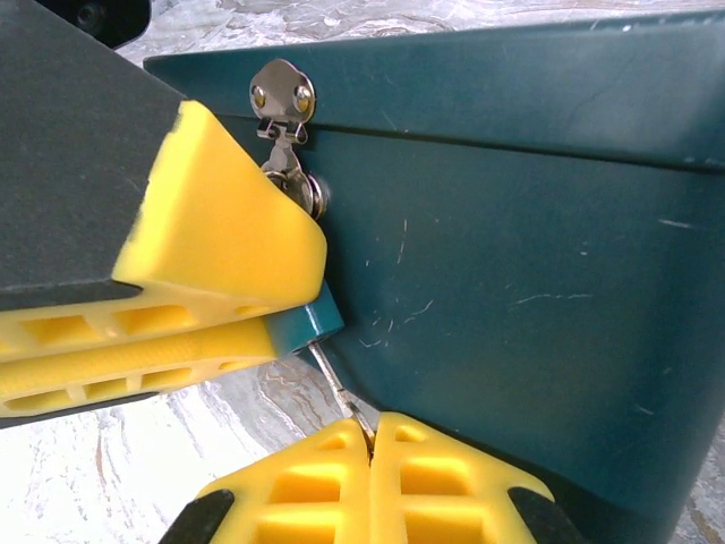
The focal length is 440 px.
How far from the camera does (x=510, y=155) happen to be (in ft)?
0.20

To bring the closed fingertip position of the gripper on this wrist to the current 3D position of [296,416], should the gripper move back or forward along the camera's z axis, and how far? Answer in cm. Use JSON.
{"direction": "forward", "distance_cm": 9.8}

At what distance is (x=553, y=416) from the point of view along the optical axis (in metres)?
0.07

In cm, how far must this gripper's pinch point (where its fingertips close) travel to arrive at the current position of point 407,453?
2.1

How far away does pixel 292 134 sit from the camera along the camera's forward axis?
0.294 ft

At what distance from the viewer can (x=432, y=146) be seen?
6.9cm

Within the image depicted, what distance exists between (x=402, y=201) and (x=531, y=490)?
0.161 ft

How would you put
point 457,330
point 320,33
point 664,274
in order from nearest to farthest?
point 664,274
point 457,330
point 320,33

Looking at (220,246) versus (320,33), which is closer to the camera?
(220,246)

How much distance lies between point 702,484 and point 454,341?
12.7cm

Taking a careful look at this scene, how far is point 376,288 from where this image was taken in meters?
0.09

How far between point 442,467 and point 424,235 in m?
0.04

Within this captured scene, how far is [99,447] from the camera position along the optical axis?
0.675 ft

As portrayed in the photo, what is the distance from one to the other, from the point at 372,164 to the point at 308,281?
0.03m

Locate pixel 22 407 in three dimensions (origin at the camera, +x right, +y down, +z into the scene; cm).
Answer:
(-6.7, 2.6, 8.6)

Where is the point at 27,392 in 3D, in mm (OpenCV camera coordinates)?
(-60, 21, 78)

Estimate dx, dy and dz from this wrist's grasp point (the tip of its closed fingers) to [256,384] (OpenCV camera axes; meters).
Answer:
(-0.051, 0.017, 0.113)

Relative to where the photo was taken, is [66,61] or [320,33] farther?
[320,33]

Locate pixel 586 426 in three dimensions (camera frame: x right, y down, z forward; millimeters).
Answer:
(32, 22, 64)

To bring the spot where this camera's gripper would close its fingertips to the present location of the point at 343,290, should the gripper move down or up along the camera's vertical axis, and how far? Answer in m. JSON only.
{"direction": "up", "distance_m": 0.031}

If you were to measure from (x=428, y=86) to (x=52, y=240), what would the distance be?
55mm

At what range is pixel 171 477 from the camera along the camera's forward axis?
0.19m

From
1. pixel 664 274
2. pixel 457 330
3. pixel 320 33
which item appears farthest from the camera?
pixel 320 33

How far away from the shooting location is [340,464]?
2.81 inches

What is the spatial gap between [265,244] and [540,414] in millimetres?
53

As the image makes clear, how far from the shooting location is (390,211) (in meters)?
0.08
